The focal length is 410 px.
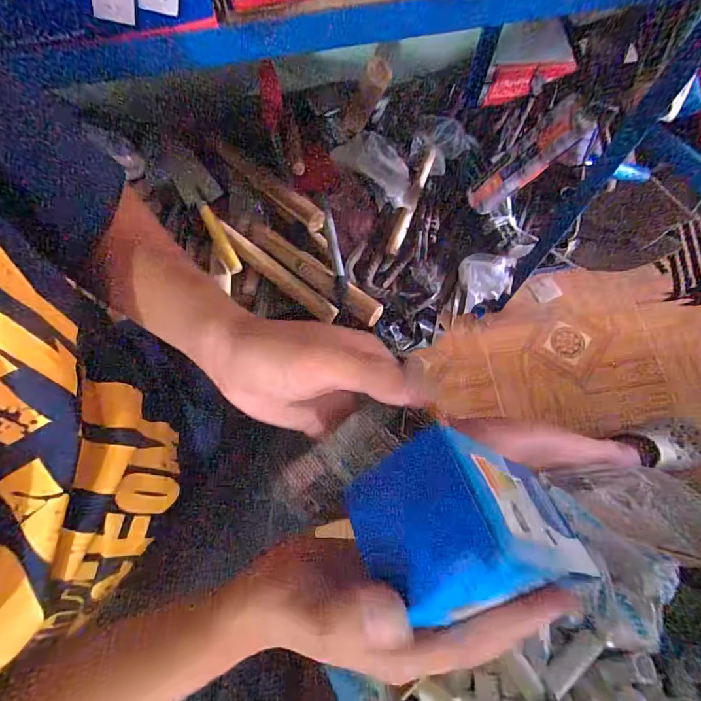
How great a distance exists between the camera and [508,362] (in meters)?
1.031

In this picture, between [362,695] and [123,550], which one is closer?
[123,550]

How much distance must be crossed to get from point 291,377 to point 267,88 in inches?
28.00

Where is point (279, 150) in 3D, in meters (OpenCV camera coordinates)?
(-0.135, -0.380, 0.783)

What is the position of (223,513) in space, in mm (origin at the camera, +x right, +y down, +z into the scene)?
(-98, 126, 318)

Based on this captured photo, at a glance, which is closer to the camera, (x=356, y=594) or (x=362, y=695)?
(x=356, y=594)

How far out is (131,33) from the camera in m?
0.337

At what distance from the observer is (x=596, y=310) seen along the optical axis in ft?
3.338

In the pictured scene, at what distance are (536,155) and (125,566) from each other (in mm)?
765

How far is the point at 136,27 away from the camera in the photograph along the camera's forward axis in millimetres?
332

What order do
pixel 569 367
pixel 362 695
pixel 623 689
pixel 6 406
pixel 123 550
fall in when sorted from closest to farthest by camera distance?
pixel 6 406 < pixel 123 550 < pixel 623 689 < pixel 362 695 < pixel 569 367

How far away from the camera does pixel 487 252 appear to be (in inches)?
31.55

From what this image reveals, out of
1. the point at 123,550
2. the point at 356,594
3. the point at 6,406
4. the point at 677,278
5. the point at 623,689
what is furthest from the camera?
the point at 677,278

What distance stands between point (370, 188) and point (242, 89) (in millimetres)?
270

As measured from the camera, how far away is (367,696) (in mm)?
726

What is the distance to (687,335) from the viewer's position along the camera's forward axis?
0.994 m

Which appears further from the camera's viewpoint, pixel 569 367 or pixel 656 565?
pixel 569 367

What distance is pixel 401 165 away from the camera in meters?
0.804

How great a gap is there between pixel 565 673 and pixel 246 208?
2.720 ft

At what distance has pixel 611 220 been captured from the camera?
82.8cm

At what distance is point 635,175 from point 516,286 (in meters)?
0.293

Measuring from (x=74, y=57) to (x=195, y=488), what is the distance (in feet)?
1.223

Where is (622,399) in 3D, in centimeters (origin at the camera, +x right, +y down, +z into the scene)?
(64.7, 11.8, 97.8)
